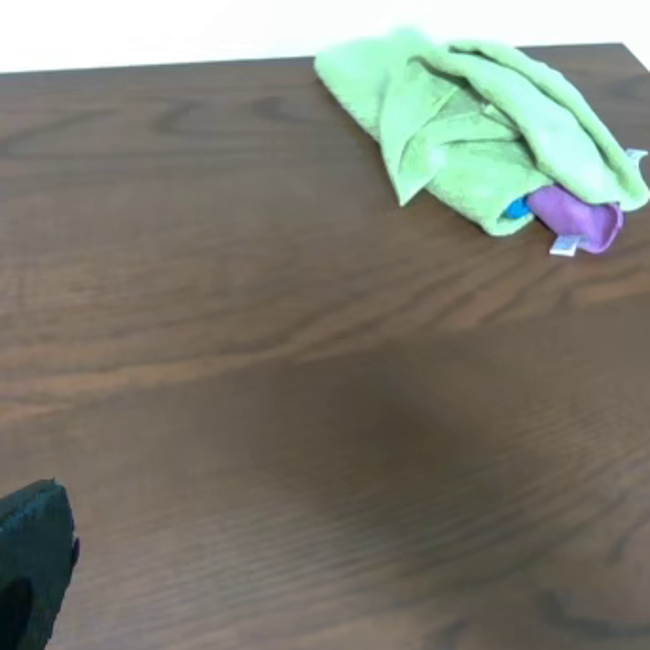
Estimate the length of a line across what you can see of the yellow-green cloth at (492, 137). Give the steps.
Actual size ≈ 31.2 cm
Opposite edges: (322, 81), (646, 189)
Apparent size = sqrt((646 - 322)^2 + (189 - 81)^2) = 342 px
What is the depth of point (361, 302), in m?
0.452
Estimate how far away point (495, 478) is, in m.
0.385
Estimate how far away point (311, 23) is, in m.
0.623
